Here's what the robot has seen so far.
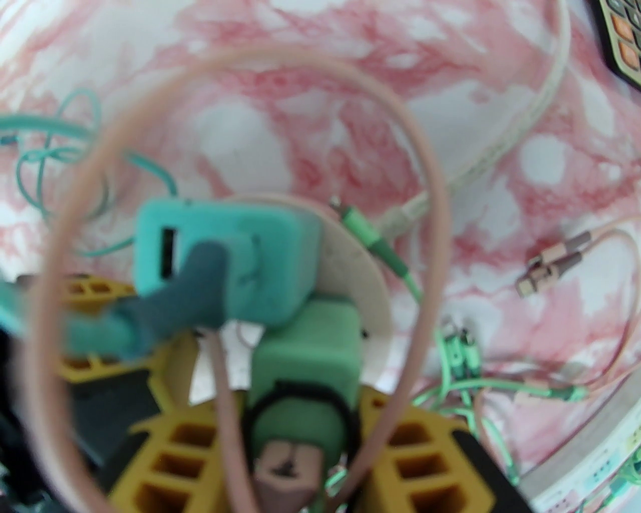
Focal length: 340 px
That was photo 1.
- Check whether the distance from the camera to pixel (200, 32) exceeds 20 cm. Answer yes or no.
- No
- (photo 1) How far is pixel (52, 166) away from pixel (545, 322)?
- Roughly 29.7 cm
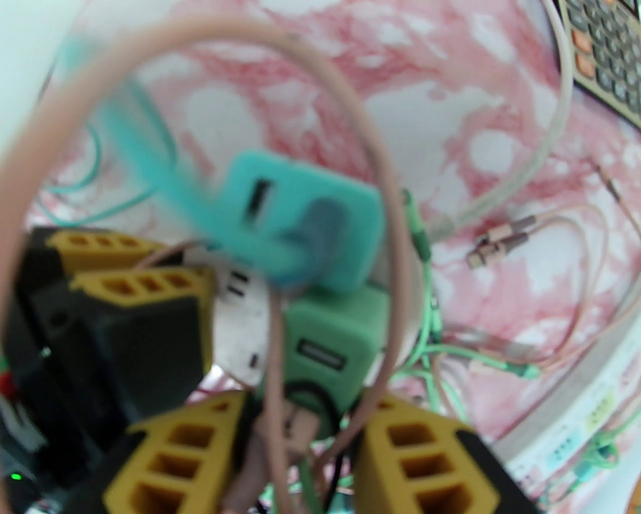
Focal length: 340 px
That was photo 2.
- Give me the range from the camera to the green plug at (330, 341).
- Roughly 7.4 cm
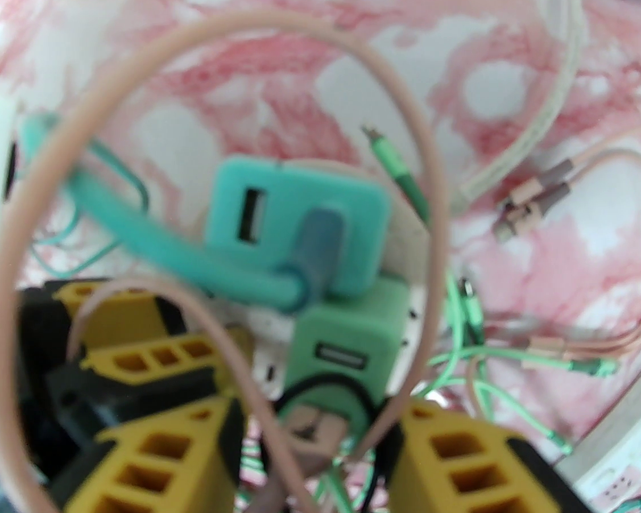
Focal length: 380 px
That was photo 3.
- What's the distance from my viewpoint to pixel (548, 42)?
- Roughly 12.0 cm
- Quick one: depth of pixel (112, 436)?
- Roughly 6.3 cm
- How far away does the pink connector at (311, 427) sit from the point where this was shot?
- Roughly 7.7 cm
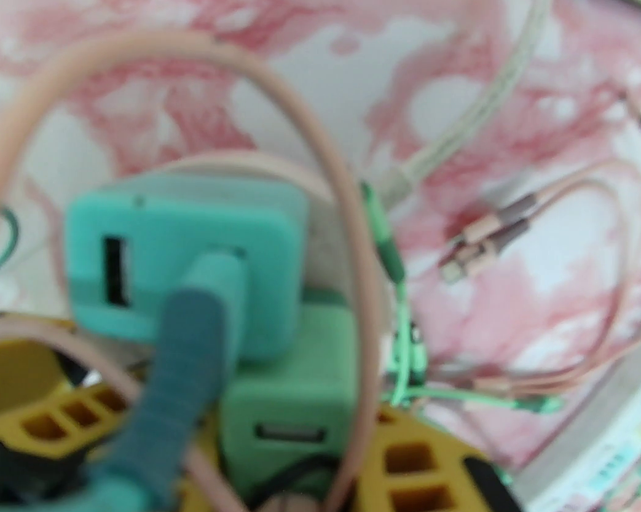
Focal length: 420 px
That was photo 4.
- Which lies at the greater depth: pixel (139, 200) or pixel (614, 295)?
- Pixel (614, 295)
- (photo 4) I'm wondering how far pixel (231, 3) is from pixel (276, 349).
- Roughly 11.4 cm
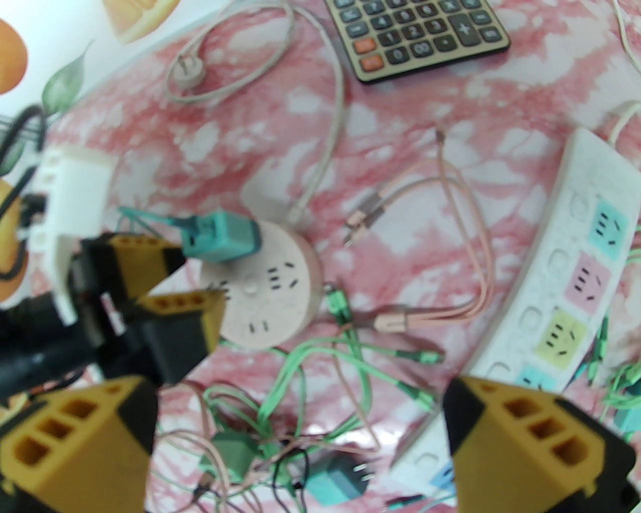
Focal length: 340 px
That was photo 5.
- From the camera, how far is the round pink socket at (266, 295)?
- Roughly 24.7 cm
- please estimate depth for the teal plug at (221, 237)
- Roughly 21.0 cm
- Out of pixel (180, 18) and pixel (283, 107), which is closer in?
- Pixel (283, 107)
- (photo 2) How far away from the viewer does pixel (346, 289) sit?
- Roughly 8.2 cm
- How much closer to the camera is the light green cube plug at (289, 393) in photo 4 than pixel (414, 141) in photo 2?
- 9.1 cm
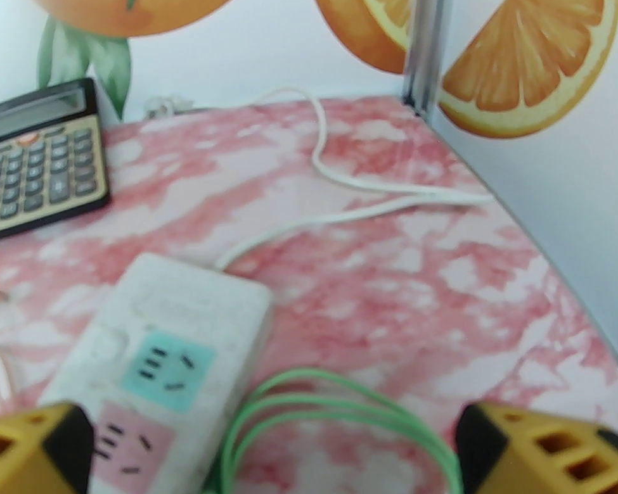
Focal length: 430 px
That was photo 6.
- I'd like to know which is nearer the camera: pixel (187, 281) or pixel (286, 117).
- Pixel (187, 281)
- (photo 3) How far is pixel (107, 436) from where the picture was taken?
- Roughly 6.2 cm
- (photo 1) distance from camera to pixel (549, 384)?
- Roughly 13.0 cm
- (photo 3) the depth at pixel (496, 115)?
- Roughly 13.4 cm
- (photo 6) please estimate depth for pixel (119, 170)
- Roughly 32.0 cm
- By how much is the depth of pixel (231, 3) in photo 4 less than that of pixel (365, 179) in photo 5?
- 13.5 cm
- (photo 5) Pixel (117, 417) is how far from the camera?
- Roughly 6.8 cm
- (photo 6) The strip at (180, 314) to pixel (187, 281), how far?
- Roughly 2.0 cm
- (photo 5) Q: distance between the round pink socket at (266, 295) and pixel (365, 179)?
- Roughly 11.5 cm
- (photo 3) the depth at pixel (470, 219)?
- Roughly 14.6 cm
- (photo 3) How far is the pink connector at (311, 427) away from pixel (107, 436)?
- Roughly 4.5 cm
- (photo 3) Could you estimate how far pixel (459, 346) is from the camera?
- Roughly 15.2 cm
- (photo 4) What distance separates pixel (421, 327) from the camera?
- Roughly 15.5 cm
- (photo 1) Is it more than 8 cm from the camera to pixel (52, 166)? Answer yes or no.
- Yes
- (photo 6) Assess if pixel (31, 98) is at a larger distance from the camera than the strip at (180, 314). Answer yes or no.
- Yes
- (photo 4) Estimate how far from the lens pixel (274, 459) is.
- Roughly 6.4 cm
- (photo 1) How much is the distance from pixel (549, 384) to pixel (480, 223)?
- Roughly 10.7 cm
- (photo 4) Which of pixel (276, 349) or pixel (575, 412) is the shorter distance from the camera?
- Pixel (276, 349)
